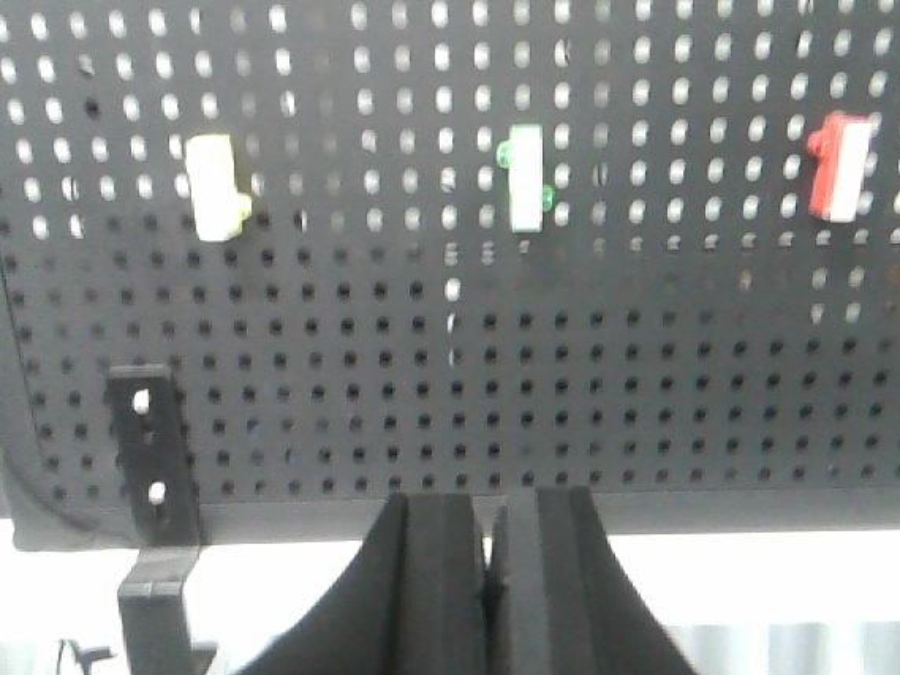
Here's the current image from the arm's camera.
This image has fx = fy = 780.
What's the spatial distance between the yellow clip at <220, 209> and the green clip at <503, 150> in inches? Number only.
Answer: 4.6
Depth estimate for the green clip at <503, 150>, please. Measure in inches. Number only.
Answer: 12.7
